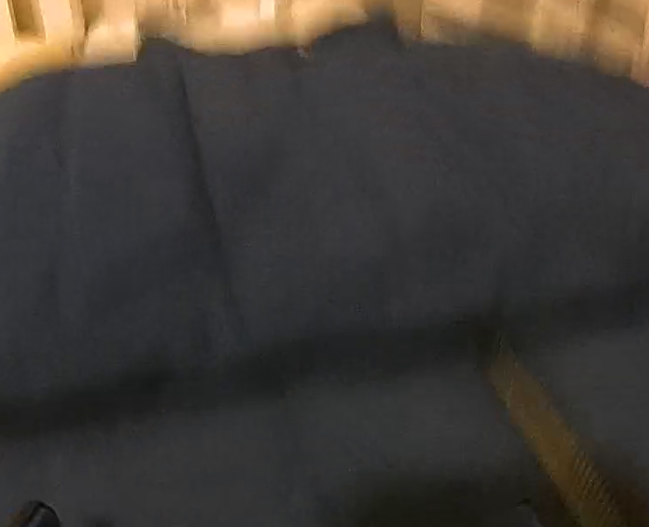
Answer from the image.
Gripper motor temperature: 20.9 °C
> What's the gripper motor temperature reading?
20.9 °C
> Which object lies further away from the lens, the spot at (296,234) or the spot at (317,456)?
The more distant is the spot at (296,234).
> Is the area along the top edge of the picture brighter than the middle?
Yes, clearly brighter.
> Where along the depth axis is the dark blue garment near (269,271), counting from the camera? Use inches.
5.9 in.
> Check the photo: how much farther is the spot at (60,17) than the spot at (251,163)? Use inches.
Around 26.2 in deeper.
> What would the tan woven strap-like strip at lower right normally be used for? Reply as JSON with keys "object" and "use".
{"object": "tan woven strap-like strip", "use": "probably fastening, carrying or trimming, if it is a strap"}
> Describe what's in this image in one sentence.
A large piece of dark, slightly creased fabric fills most of the view, with a blurry light tan surface along the top and a tan textured strip at lower right.
